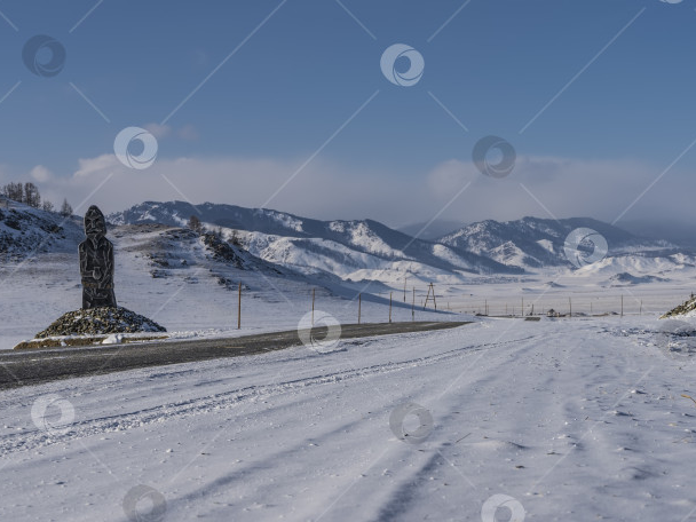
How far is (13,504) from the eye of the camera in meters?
3.85

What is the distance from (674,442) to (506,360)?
22.4ft

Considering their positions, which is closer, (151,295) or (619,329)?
(619,329)

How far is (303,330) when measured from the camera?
2775 cm

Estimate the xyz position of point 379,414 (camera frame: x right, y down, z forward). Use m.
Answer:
(0.33, 1.61, 6.44)

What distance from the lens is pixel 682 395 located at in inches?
282

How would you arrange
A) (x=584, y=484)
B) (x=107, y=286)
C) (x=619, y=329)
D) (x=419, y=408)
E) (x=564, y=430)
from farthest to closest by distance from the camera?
(x=107, y=286), (x=619, y=329), (x=419, y=408), (x=564, y=430), (x=584, y=484)

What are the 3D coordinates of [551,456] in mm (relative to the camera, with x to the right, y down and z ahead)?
(1529, 1469, 4545)

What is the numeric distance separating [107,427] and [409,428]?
2.97m

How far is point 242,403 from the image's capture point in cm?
746

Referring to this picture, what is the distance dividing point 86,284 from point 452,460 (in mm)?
28860

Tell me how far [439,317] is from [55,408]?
52139 millimetres

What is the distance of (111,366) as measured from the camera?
12.2 meters

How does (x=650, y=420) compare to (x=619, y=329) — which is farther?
(x=619, y=329)

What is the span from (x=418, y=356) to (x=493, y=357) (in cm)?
189

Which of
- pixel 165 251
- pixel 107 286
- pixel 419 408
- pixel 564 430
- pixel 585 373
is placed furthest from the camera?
pixel 165 251

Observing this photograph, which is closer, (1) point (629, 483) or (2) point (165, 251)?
(1) point (629, 483)

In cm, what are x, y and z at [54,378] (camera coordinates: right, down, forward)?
(-485, 194, 1050)

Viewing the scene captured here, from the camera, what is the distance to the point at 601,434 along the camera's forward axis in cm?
518

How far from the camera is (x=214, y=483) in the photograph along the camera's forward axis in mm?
4071

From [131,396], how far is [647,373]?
7.52 meters

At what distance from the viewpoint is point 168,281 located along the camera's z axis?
67526 mm

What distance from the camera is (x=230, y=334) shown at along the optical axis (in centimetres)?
2497
